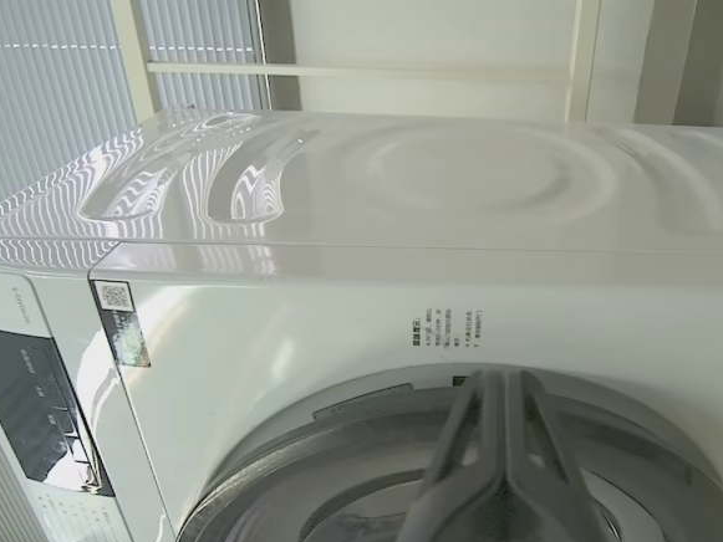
Length of the straight line joining point <340, 257> and point <98, 250>? (in cm) Just the number.
Answer:
15.5
I want to know how far point <340, 257> is from the camera. (in cm) Just the number.
Answer:
40.8
How far does the camera sit from point <223, 321>? (in cm) Just the number.
Answer:
40.5
More than 30 centimeters between the camera and point <265, 399>?
Answer:
yes
How far from the camera would you say point <535, 338> is? (in cm) Just the number.
Answer:
37.8
How far does the camera sit from point <565, 83>? (in cm) Just the number.
Answer:
110.9
